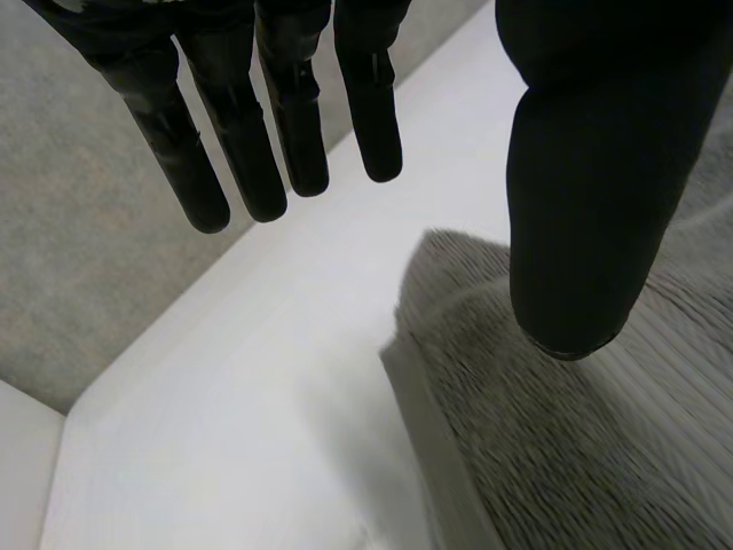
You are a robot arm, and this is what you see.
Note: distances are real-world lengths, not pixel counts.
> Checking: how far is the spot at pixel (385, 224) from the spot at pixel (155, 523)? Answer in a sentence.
In the real scene, the spot at pixel (385, 224) and the spot at pixel (155, 523) are separated by 32.3 centimetres, point to point.
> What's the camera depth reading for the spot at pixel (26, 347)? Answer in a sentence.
Seen from the camera, the spot at pixel (26, 347) lies at a depth of 62.7 centimetres.
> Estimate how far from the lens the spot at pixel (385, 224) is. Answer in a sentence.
The depth at the spot at pixel (385, 224) is 45.7 centimetres.
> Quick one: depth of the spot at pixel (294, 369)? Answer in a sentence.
The spot at pixel (294, 369) has a depth from the camera of 37.0 centimetres.
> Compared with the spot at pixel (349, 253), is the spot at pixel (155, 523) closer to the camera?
yep
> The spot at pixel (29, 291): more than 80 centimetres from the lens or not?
nope
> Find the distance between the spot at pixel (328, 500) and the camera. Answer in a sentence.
From where the picture was taken, the spot at pixel (328, 500) is about 25.6 centimetres away.
